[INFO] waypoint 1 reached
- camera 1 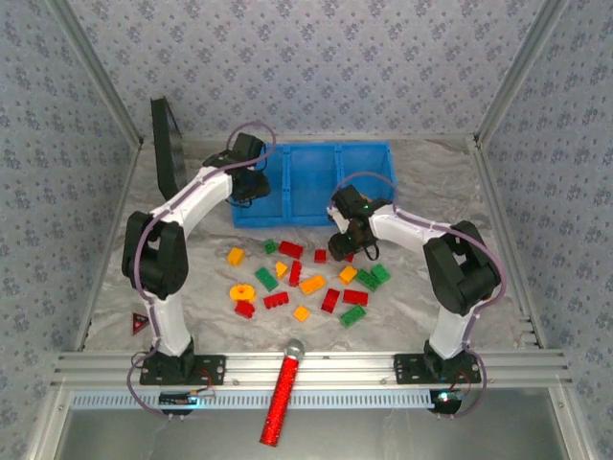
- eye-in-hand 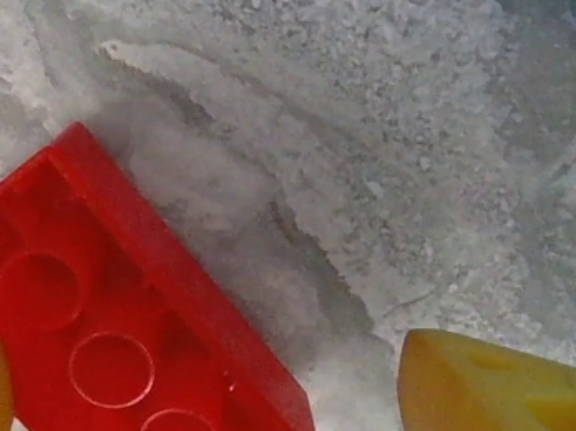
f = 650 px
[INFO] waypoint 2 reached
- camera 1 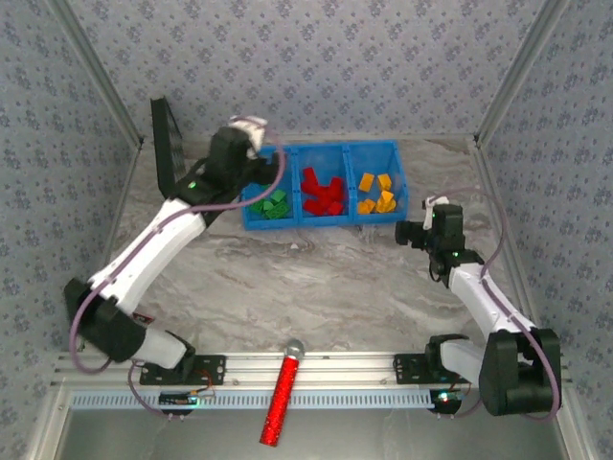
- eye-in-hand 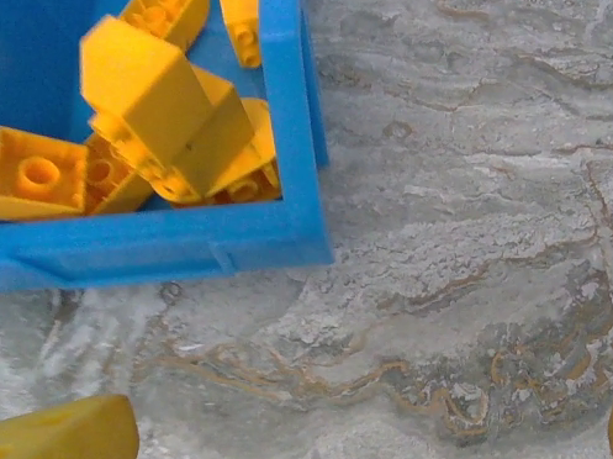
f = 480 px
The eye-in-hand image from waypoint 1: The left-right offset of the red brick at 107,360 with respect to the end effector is 1.5 cm left.
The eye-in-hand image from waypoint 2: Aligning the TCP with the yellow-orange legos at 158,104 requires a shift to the left.
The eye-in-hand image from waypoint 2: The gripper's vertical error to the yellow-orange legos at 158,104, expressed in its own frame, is 4.4 cm up.
